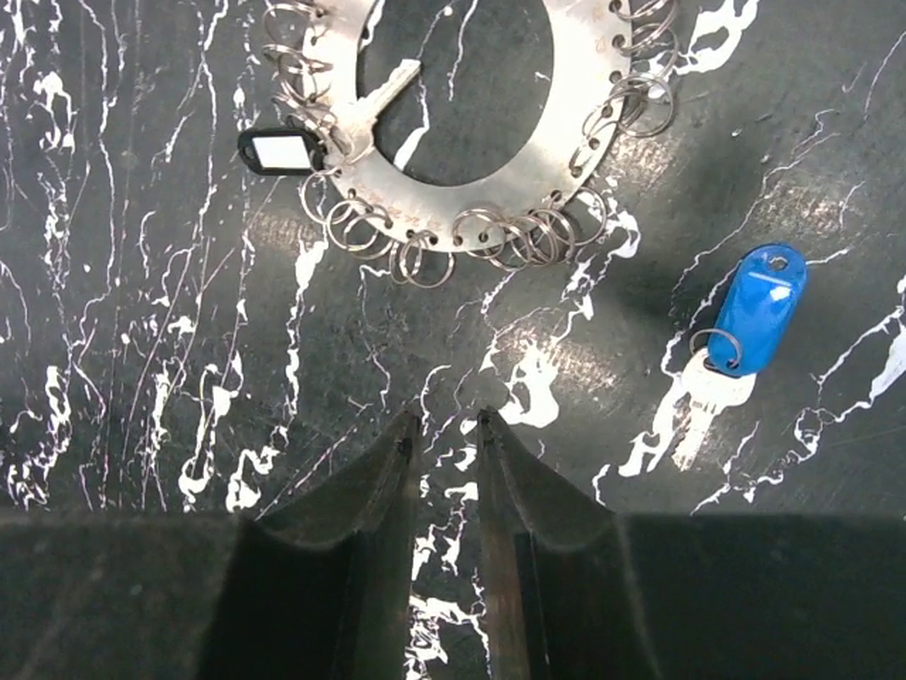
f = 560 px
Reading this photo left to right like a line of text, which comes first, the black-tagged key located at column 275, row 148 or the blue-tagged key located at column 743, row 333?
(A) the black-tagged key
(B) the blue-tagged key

A

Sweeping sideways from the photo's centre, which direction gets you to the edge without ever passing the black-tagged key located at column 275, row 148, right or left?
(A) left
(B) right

B

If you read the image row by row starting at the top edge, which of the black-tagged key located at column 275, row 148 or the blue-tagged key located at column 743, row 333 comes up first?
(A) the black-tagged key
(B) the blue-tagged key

A

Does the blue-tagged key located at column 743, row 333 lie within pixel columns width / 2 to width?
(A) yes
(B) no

A

